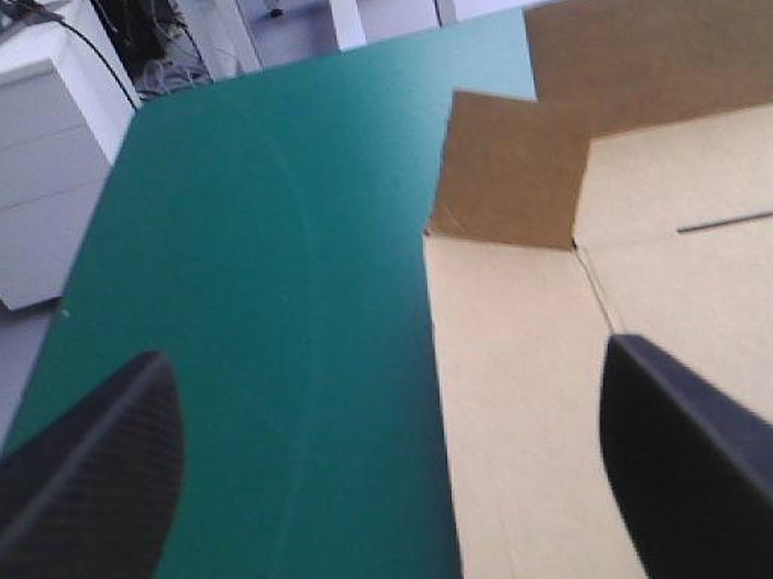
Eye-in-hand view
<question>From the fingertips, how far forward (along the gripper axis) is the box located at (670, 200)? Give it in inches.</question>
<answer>around 13.8 in</answer>
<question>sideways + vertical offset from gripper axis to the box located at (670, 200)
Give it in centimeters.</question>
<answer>18.8 cm right; 10.0 cm down</answer>
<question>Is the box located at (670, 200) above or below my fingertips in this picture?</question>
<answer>above</answer>
